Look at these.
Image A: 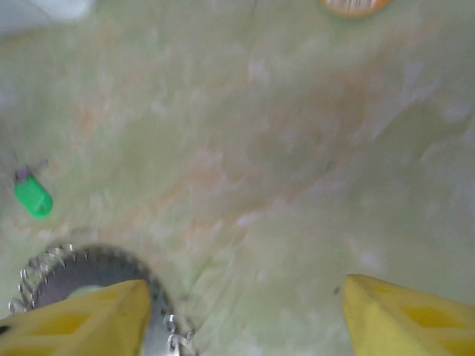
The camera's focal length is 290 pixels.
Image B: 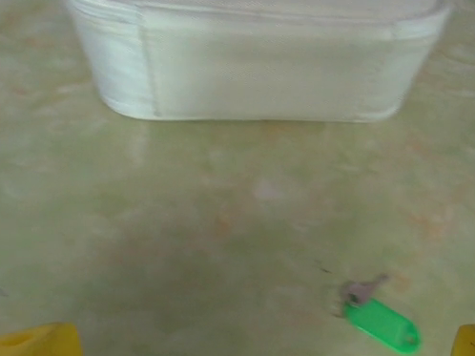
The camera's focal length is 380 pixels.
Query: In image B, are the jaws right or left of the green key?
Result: left
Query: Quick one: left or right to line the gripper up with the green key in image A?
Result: left
